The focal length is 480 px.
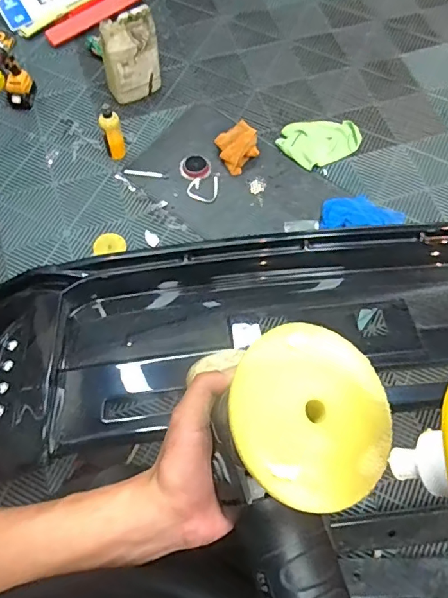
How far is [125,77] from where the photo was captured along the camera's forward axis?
1.584m

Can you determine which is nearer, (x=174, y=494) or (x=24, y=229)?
(x=174, y=494)

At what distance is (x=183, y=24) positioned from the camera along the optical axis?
190.7 cm

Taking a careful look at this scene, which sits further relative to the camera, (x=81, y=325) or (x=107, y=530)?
(x=81, y=325)

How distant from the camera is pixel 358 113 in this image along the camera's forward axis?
1686mm

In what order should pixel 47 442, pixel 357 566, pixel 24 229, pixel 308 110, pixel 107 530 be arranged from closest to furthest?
1. pixel 107 530
2. pixel 47 442
3. pixel 357 566
4. pixel 24 229
5. pixel 308 110

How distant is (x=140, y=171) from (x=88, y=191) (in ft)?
0.604

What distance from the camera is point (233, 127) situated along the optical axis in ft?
5.140

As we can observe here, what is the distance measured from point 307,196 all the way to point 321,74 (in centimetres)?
54.2

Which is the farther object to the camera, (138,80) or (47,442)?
(138,80)

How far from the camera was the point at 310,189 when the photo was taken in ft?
5.175

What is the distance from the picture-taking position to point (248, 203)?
1.540 meters

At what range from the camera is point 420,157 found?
1.630 metres

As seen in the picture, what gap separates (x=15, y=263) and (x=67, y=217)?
0.213 metres

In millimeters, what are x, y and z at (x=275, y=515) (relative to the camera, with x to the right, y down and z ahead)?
(35, 147, 326)

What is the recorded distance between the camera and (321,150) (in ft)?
5.344

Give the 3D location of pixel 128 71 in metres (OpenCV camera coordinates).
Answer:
(-0.316, -0.748, 1.561)

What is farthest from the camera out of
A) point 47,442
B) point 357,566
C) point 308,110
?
point 308,110

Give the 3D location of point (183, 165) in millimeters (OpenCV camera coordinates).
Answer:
(-132, -439, 1565)

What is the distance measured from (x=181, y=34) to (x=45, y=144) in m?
0.728

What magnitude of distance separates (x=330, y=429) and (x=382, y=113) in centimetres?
166.6

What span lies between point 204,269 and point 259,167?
2.406ft

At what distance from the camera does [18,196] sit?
60.86 inches
